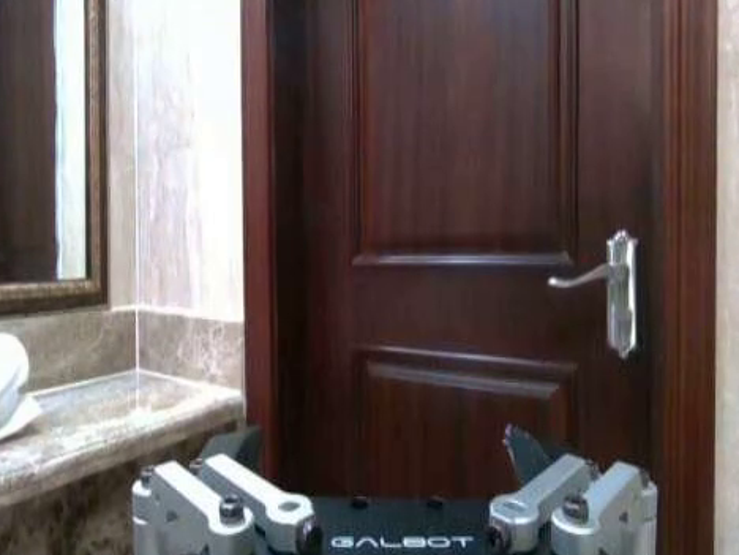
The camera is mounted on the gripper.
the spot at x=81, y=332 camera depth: 110.4 cm
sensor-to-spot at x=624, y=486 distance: 14.1 cm
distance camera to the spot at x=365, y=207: 101.9 cm
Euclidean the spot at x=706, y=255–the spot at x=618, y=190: 17.5 cm
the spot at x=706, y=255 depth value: 64.3 cm
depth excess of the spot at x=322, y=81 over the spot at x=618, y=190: 26.8 cm
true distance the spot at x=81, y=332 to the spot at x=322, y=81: 67.1 cm
